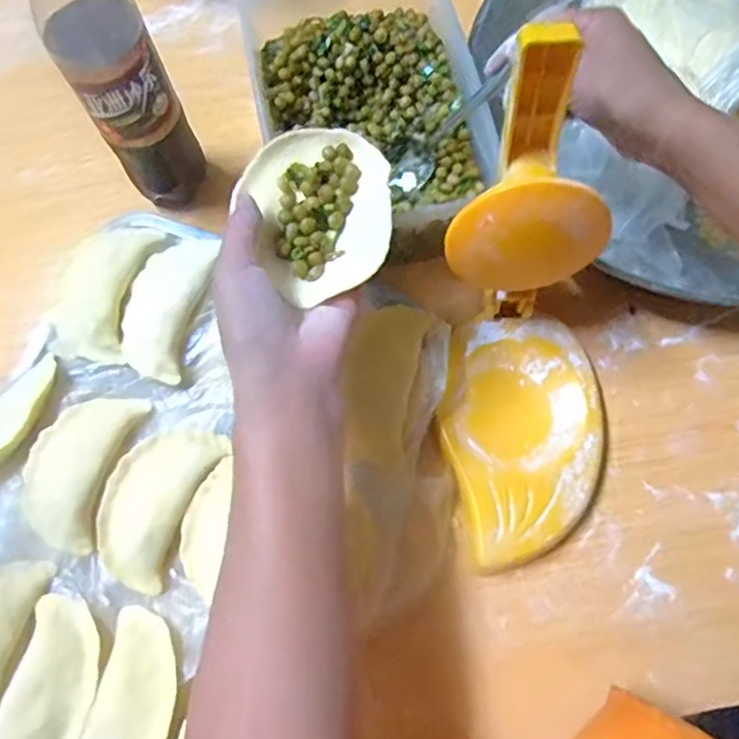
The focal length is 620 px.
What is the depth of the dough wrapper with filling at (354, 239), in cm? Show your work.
Edges: (310, 128), (310, 309)
Actual span ≈ 10.7 cm
Apparent span = 309 − 128 = 181 px
Depth = focal length × actual span / apparent span = 620 × 10.7 / 181 = 36.7 cm
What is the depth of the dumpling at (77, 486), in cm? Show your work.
Edges: (113, 399), (52, 548)
Actual span ≈ 10.7 cm
Apparent span = √((113 − 52)² + (548 − 399)²) = 161 px
Depth = focal length × actual span / apparent span = 620 × 10.7 / 161 = 41.2 cm
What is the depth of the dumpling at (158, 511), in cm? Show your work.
Edges: (202, 430), (125, 585)
Actual span ≈ 11.2 cm
Apparent span = √((202 − 125)² + (585 − 430)²) = 173 px
Depth = focal length × actual span / apparent span = 620 × 11.2 / 173 = 40.1 cm
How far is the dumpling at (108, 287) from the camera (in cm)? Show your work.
Edges: (127, 228), (79, 357)
Actual span ≈ 10.1 cm
Apparent span = √((127 − 79)² + (357 − 228)²) = 138 px
Depth = focal length × actual span / apparent span = 620 × 10.1 / 138 = 45.4 cm
